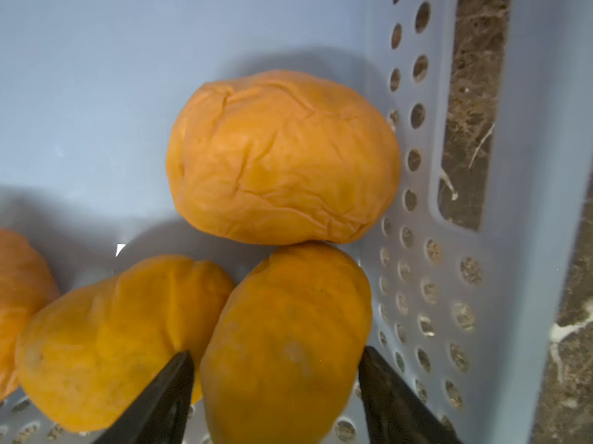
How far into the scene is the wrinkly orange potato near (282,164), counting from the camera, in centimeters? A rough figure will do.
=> 8
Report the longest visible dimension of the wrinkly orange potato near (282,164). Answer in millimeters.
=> 85
